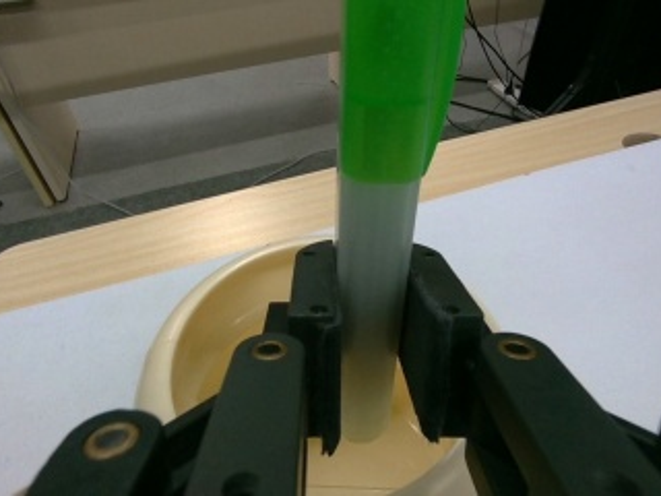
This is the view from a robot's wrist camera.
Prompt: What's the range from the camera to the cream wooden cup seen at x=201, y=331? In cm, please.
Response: 13 centimetres

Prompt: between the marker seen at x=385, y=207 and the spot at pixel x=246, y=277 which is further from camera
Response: The spot at pixel x=246, y=277

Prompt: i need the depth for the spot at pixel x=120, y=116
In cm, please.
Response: 212 centimetres

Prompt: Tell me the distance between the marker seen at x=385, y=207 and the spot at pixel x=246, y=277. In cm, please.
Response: 8 centimetres

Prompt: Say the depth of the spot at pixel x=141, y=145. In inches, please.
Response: 75 inches

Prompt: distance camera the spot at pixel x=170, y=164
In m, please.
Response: 1.77 metres

